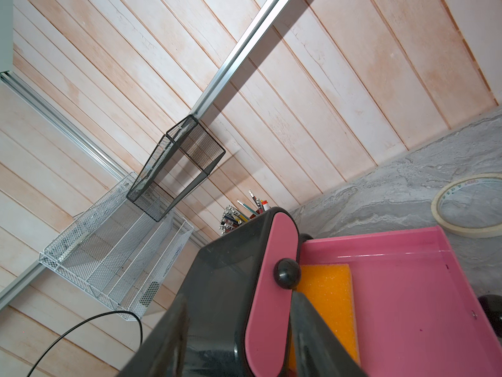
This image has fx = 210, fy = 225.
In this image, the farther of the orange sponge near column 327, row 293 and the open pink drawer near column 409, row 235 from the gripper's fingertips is the open pink drawer.
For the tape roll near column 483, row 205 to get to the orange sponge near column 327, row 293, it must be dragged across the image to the left.
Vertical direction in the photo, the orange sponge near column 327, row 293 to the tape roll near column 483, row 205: up.
